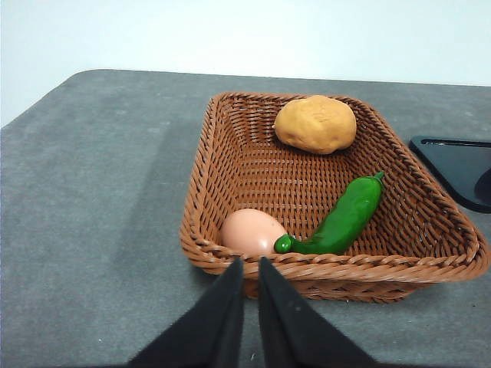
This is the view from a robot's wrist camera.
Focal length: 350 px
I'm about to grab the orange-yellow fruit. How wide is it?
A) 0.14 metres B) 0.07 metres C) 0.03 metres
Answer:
B
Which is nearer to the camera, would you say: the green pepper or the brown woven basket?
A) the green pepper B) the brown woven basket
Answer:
A
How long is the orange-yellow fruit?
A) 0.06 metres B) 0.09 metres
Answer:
B
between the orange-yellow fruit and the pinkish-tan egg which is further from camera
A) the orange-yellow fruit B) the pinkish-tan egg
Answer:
A
